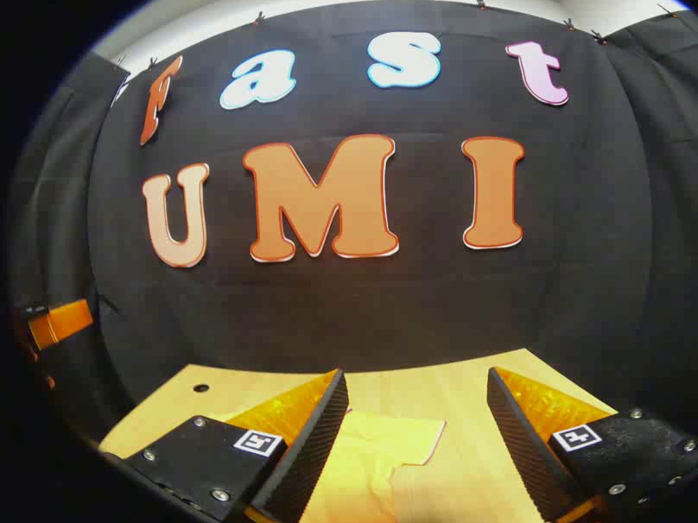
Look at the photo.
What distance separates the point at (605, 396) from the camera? 0.443 m.
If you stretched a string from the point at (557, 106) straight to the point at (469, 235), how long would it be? 0.531 m.
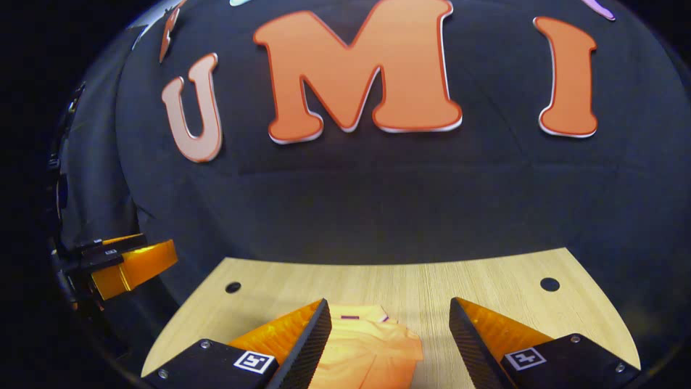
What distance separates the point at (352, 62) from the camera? 0.332 m.
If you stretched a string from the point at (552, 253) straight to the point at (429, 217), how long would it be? 0.387 m.
